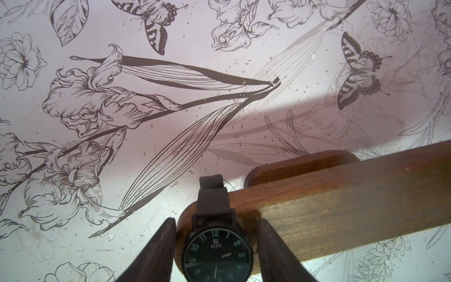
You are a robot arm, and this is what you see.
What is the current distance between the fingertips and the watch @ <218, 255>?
Around 1.8 cm, I'd say.
